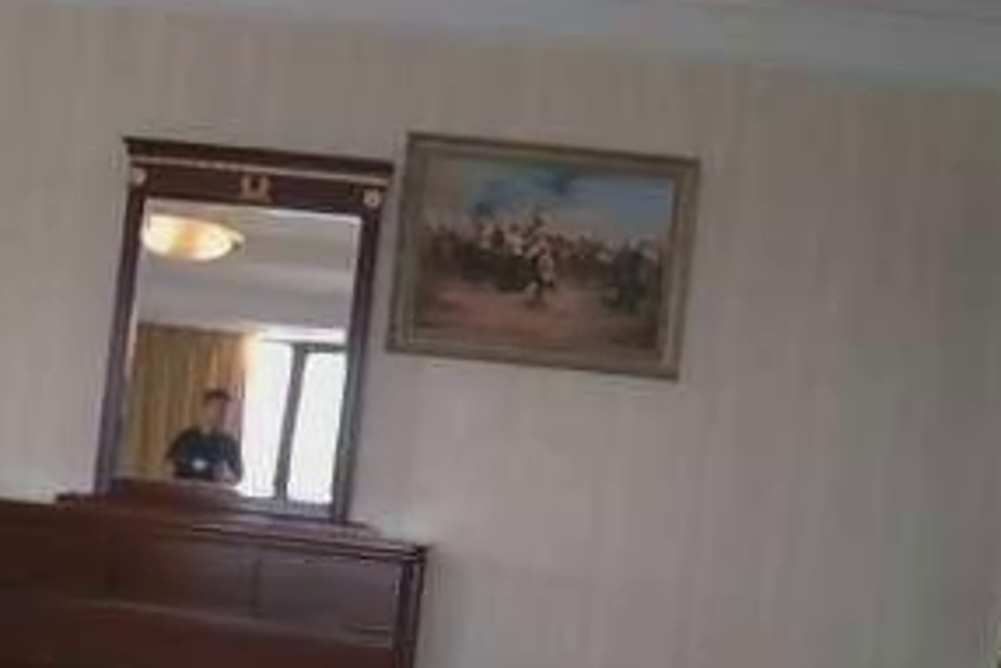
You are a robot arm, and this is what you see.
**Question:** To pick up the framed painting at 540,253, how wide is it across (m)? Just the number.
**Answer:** 0.765

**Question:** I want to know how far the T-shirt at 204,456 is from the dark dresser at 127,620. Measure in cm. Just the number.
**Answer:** 60.2

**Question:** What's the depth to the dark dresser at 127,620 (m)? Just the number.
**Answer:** 3.270

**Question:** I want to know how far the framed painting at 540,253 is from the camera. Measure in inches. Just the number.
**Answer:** 145.3

